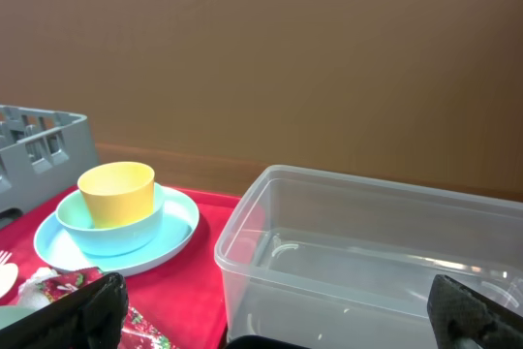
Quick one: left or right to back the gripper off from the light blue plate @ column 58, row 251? right
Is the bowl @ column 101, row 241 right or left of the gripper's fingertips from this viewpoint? left
